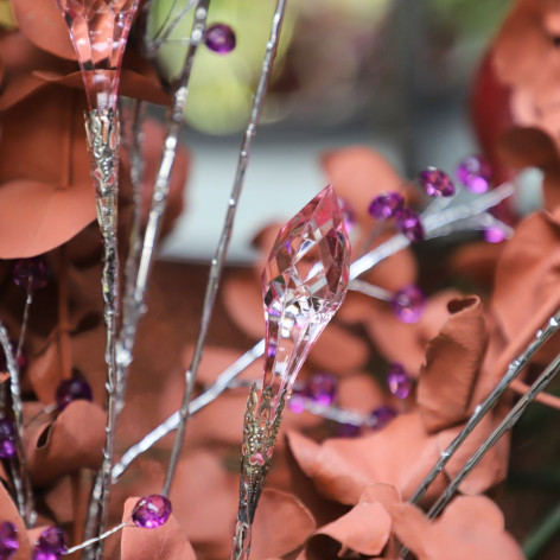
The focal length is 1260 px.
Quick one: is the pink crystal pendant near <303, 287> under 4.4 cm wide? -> yep
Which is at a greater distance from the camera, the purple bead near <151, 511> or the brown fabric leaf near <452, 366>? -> the brown fabric leaf
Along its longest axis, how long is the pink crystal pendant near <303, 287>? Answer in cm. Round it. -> 5 cm
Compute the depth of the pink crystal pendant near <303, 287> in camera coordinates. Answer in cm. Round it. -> 29 cm
